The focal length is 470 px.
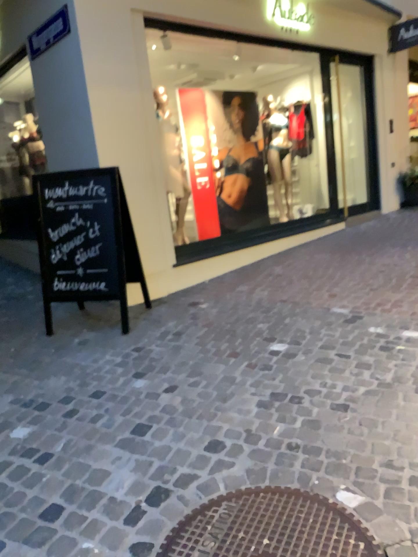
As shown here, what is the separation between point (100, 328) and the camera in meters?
3.65

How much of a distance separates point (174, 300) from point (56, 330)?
1.07 metres

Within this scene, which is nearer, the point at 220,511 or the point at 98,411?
the point at 220,511

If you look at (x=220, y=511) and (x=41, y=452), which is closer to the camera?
(x=220, y=511)

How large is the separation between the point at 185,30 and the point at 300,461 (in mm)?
3992

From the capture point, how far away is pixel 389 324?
3111 millimetres

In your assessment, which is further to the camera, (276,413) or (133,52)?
(133,52)

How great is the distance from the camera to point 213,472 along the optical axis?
6.25 feet

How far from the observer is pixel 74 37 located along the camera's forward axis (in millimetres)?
3750

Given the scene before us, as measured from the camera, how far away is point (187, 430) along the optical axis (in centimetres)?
219

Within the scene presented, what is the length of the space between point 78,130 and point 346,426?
3245 mm

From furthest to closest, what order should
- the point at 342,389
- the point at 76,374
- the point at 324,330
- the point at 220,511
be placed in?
the point at 324,330
the point at 76,374
the point at 342,389
the point at 220,511

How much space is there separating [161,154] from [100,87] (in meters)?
0.81

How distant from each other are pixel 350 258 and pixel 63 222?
9.39 ft

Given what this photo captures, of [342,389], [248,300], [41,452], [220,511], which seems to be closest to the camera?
[220,511]

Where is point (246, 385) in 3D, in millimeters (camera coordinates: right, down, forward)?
(207, 616, 2545)

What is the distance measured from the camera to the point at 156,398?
2.50m

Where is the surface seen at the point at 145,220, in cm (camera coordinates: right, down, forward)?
(-57, -48, 425)

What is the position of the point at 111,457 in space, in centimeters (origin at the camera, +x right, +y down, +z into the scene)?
(-43, 82, 207)

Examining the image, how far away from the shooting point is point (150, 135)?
4191mm

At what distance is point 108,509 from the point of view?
1.77 meters

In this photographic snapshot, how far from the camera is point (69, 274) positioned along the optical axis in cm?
358

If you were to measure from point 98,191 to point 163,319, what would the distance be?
1113 millimetres
